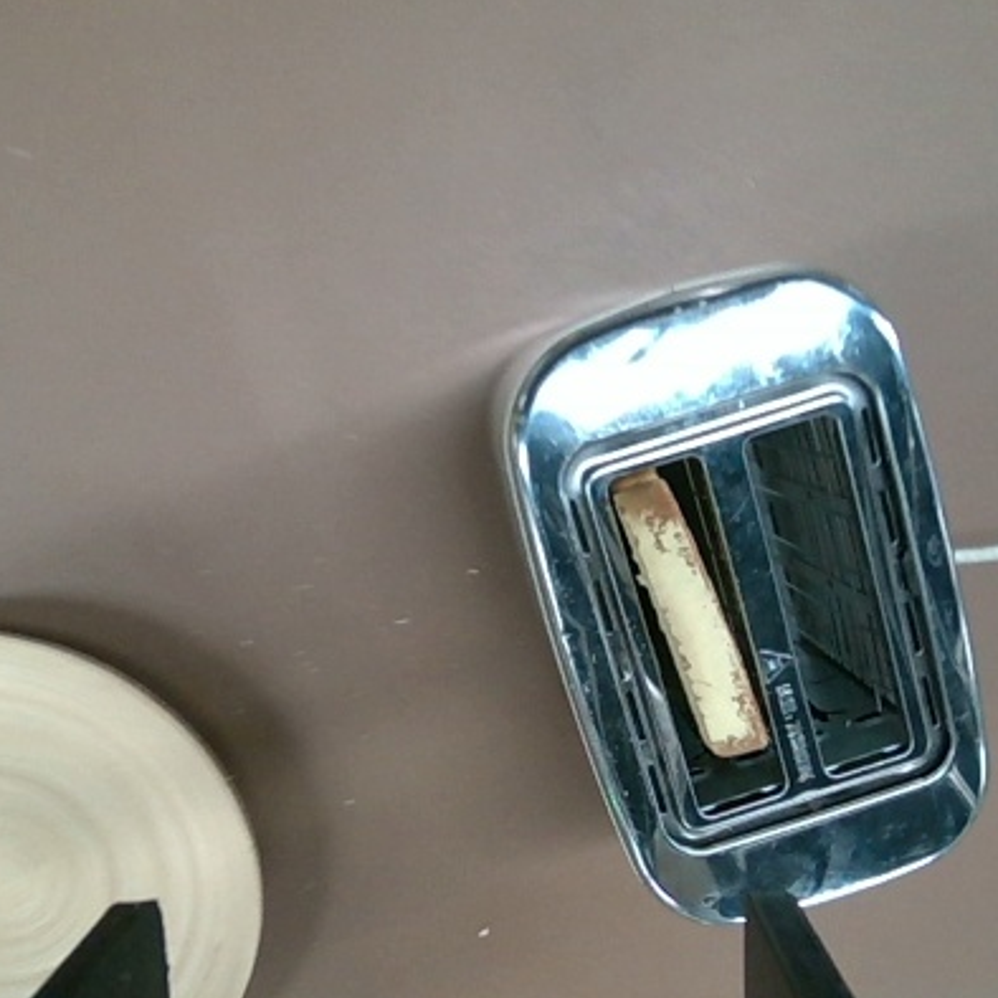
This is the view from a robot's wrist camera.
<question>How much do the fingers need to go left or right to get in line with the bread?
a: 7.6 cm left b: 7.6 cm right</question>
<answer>b</answer>
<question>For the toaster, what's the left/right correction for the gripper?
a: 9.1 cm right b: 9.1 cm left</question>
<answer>a</answer>
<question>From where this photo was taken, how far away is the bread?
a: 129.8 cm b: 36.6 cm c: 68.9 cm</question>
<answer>b</answer>
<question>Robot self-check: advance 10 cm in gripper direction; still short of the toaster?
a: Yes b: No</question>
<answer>a</answer>
